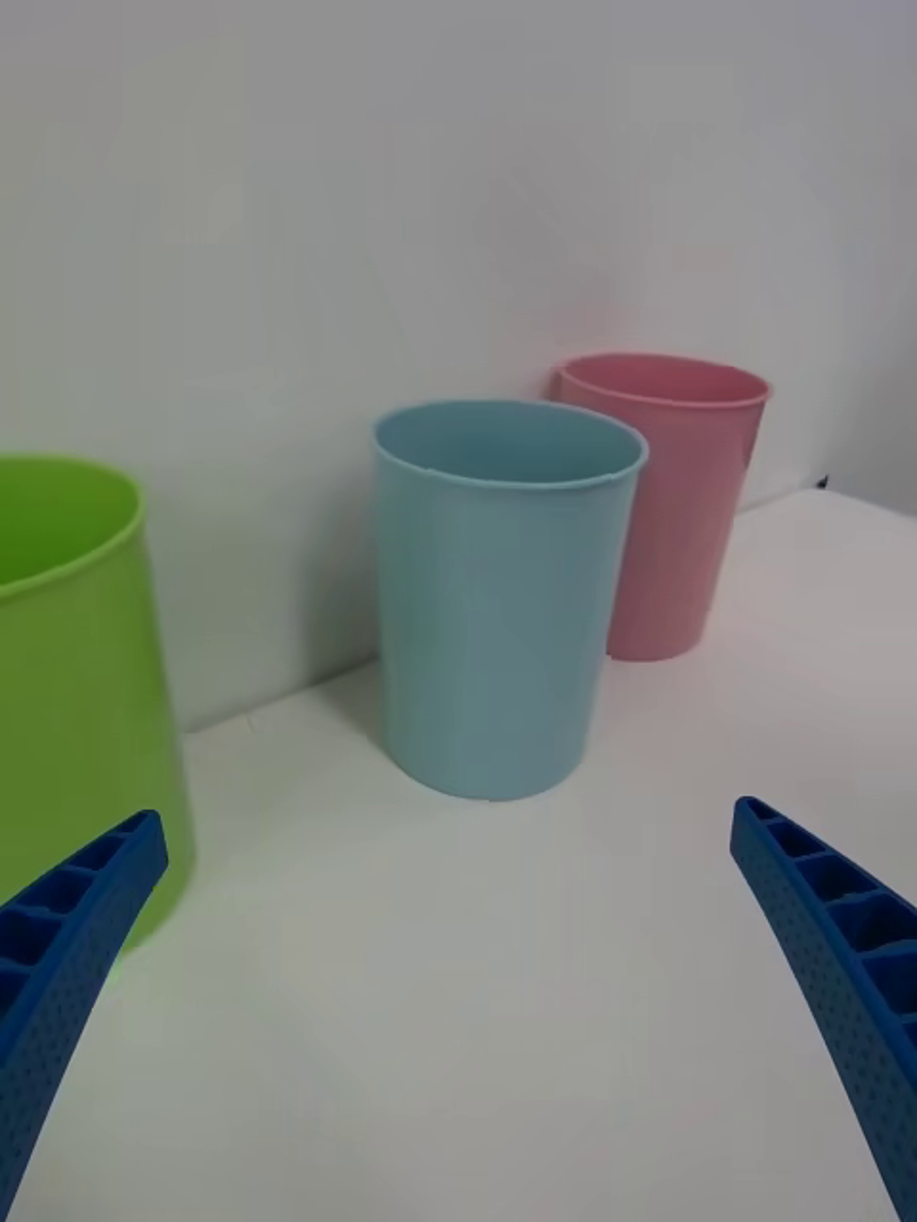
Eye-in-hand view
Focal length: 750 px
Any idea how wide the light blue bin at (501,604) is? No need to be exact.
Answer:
6 in
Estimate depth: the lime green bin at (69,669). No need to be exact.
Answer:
12 in
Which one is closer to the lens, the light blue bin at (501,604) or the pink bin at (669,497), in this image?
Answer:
The light blue bin
